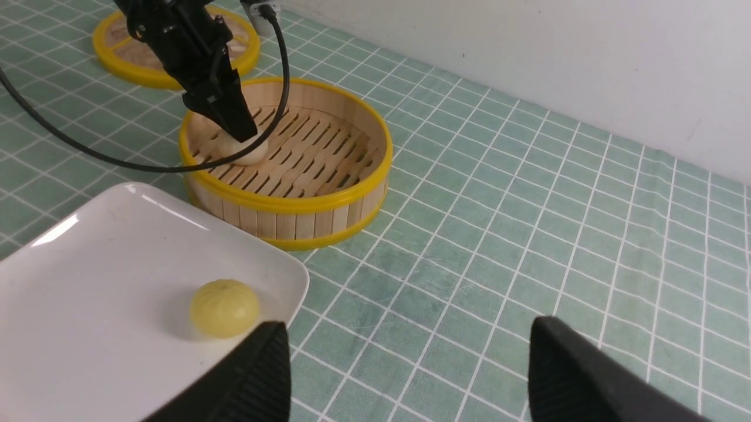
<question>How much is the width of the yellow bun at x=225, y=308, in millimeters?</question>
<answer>55 mm</answer>
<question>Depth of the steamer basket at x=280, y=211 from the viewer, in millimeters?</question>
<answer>507 mm</answer>
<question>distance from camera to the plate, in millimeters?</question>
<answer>435 mm</answer>
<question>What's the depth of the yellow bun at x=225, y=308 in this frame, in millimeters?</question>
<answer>437 mm</answer>
